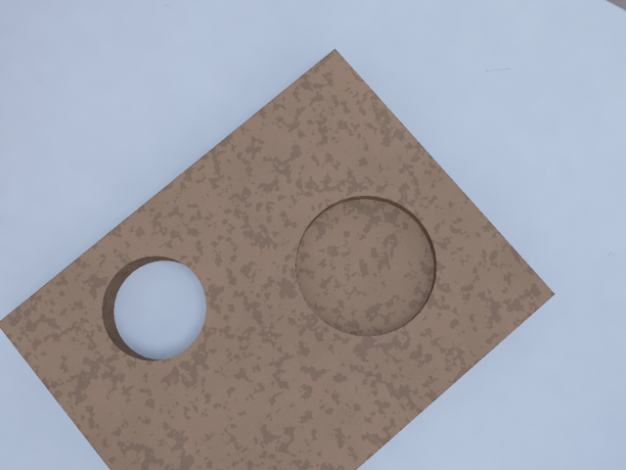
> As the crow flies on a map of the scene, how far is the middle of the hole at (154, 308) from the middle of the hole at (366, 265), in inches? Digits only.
3.1
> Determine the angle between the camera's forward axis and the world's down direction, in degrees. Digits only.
8
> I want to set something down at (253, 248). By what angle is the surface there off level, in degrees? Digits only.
0
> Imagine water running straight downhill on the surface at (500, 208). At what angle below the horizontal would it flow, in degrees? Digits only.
0
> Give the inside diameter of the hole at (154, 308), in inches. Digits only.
1.5
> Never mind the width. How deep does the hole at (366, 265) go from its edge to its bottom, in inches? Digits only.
0.3
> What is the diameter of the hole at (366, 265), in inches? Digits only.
2.1
